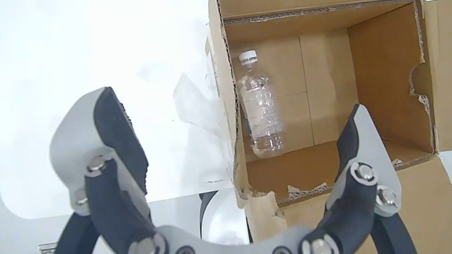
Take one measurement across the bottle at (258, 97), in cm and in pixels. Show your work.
Physical span ~ 18.8 cm
Edge pixels: (247, 51), (272, 155)
Apparent span = sqrt((272 - 247)**2 + (155 - 51)**2) = 107 px
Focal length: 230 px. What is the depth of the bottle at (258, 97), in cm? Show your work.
Depth = focal length * physical span / apparent span = 230 * 18.8 / 107 = 40.4 cm
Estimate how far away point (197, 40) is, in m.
0.419
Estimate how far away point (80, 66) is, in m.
0.380
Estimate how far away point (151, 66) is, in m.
0.403
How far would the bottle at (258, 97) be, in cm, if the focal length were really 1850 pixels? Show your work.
Depth = focal length * physical span / apparent span = 1850 * 18.8 / 107 = 325.0 cm
